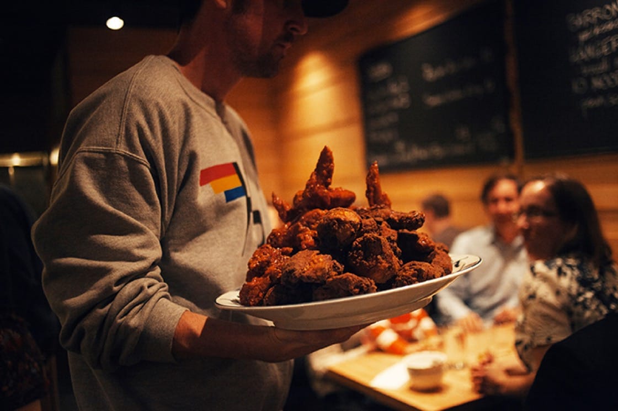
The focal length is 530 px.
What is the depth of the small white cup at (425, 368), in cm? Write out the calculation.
Opposite edges: (403, 360), (447, 360)
Actual size ≈ 14.0 cm
Size in pixels = 447 - 403 = 44 px
Distance = focal length × actual size / size in pixels = 530 × 14.0 / 44 = 168.6 cm
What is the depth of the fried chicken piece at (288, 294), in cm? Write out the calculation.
Opposite edges: (264, 296), (312, 296)
Actual size ≈ 7.7 cm
Size in pixels = 312 - 264 = 48 px
Distance = focal length × actual size / size in pixels = 530 × 7.7 / 48 = 85.0 cm
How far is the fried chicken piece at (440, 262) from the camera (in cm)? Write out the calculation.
Opposite edges: (432, 251), (452, 272)
Actual size ≈ 5.0 cm
Size in pixels = √((452 - 432)² + (272 - 251)²) = 29 px
Distance = focal length × actual size / size in pixels = 530 × 5.0 / 29 = 91.4 cm
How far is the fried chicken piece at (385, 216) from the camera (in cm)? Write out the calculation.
Opposite edges: (356, 212), (424, 219)
Actual size ≈ 12.2 cm
Size in pixels = √((424 - 356)² + (219 - 212)²) = 68 px
Distance = focal length × actual size / size in pixels = 530 × 12.2 / 68 = 95.1 cm
